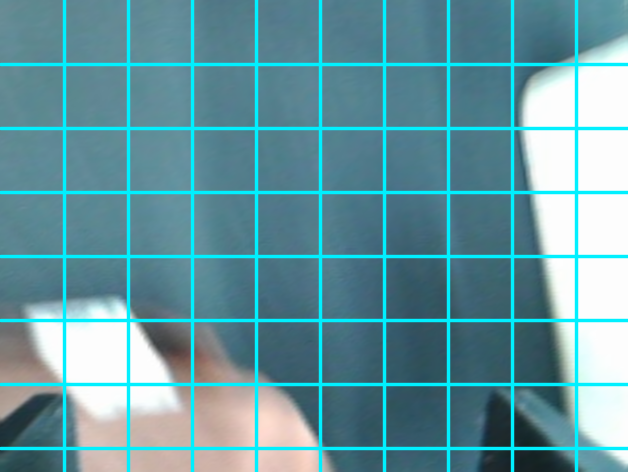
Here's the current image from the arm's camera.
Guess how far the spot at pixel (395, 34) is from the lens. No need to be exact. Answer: 407mm or so.
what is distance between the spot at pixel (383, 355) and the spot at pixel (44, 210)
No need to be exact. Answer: The distance is about 166mm.
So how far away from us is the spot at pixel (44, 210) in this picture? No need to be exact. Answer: Around 242mm.
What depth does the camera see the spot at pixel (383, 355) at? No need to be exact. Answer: It's 340mm away.
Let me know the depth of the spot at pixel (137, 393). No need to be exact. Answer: Close to 250mm.
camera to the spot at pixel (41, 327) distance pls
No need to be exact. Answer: The camera is 232mm from the spot at pixel (41, 327).
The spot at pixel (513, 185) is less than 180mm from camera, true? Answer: no
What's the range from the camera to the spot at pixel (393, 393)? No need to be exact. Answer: It's about 340mm away.
